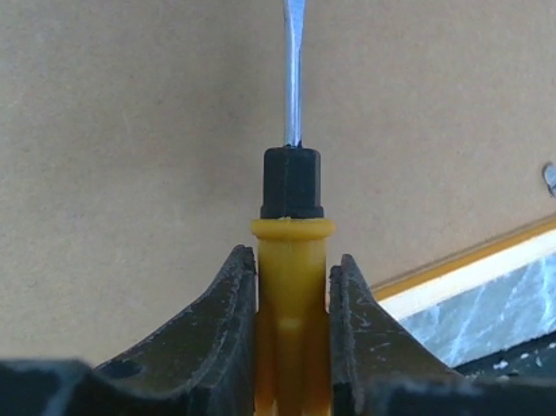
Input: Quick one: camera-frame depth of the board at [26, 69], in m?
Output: Approximately 0.179m.
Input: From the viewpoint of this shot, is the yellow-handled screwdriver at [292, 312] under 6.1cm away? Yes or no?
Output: No
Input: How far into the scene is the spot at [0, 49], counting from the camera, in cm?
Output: 17.5cm, roughly.
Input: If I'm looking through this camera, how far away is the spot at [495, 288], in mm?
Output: Estimated at 309mm.
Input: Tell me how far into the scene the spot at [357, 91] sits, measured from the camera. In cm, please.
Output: 22.1cm or so.
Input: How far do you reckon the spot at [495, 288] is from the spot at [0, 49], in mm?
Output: roughly 256mm
